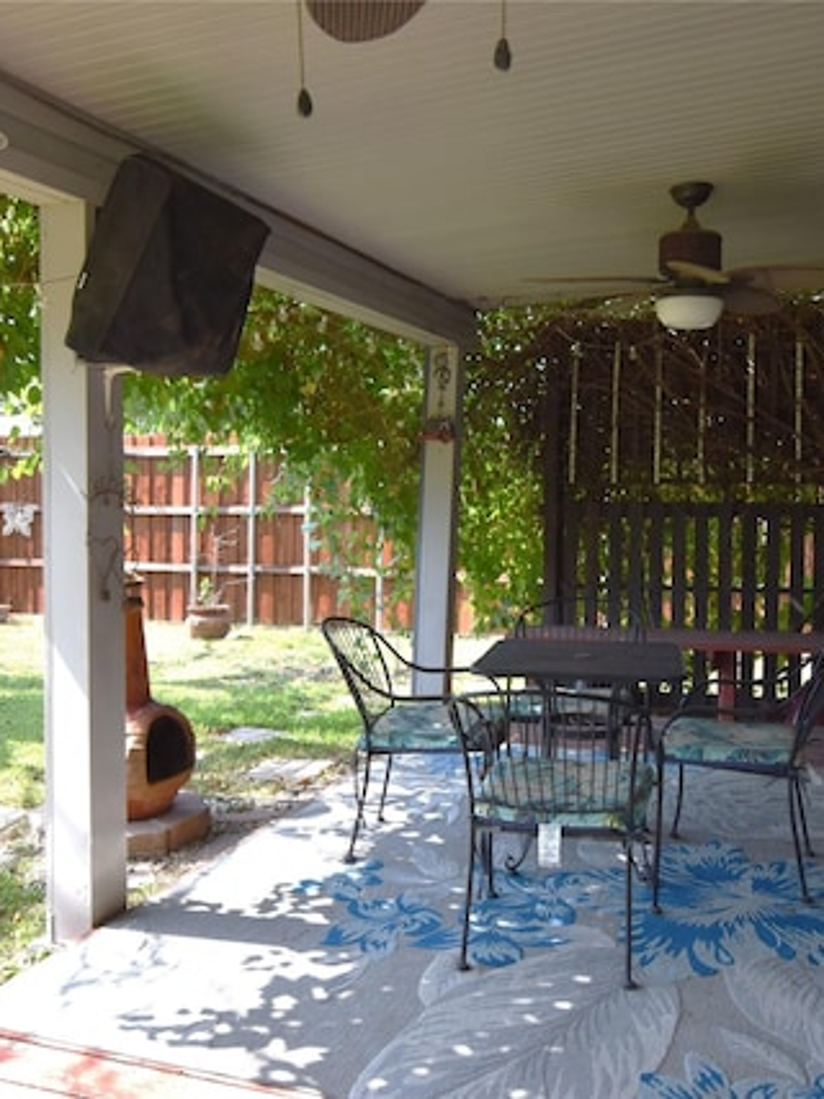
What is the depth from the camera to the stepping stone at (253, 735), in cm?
554.3
